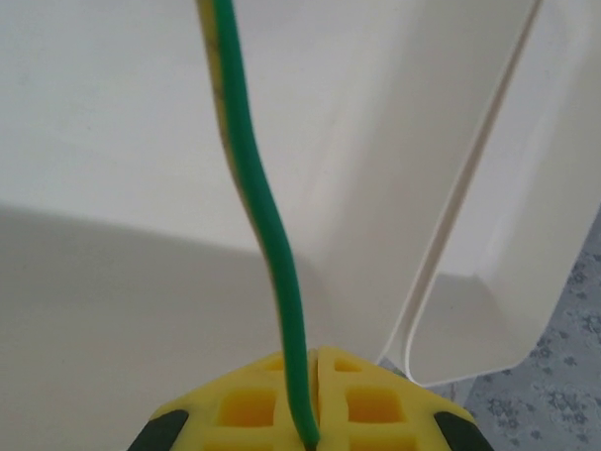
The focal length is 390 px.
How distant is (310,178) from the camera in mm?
242

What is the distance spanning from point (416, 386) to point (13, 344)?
16.0cm

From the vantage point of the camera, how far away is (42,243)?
0.165 meters

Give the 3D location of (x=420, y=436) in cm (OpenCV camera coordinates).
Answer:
(1.8, 3.1, 5.7)

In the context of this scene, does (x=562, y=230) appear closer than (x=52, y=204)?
No

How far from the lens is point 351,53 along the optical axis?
230mm

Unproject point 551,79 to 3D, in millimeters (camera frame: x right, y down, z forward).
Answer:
(259, -150, 392)

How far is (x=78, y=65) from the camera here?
0.501 ft

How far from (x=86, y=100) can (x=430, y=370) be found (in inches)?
10.70

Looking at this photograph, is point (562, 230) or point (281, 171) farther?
point (562, 230)

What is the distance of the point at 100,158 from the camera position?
168 millimetres

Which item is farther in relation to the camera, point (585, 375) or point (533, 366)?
point (533, 366)

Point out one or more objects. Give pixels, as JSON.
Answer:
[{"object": "green-and-yellow cable", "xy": [264, 213]}]

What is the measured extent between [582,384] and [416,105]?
19.84 inches

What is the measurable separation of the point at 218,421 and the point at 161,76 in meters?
0.154

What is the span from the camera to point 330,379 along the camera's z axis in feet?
0.243

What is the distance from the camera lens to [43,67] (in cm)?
14.6

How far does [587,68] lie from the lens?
1.286 feet
